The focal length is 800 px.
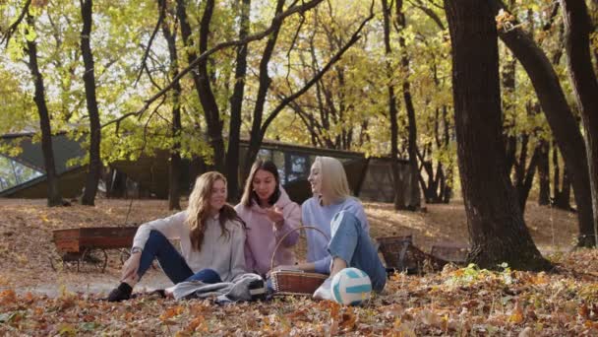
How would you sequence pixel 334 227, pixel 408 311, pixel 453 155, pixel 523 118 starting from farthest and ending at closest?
pixel 453 155 > pixel 523 118 > pixel 334 227 > pixel 408 311

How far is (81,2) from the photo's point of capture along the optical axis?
56.1 feet

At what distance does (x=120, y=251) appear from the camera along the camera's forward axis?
508 inches

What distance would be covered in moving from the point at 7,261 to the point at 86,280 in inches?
64.9

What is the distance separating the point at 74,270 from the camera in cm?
1160

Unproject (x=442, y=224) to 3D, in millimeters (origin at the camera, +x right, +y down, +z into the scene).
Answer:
(3931, 1526, 21953)

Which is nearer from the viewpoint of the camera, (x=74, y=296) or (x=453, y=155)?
(x=74, y=296)

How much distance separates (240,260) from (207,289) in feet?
1.86

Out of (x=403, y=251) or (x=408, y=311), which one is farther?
(x=403, y=251)

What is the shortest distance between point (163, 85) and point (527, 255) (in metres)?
14.4

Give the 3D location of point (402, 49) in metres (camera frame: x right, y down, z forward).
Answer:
(2.45, -2.80, 18.86)

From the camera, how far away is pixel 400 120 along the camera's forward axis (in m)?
27.1

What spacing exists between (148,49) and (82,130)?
7.13 meters

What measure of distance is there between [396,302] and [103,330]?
214 centimetres

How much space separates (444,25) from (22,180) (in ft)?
47.9

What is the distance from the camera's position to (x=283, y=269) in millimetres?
6113

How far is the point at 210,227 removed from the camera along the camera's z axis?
685 cm

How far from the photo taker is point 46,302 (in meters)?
6.18

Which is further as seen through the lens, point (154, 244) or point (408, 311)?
point (154, 244)

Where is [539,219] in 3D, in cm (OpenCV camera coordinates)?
(735, 155, 2442)

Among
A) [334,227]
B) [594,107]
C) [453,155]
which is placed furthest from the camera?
[453,155]

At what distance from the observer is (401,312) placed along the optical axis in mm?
4758

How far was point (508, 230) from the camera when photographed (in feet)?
26.9
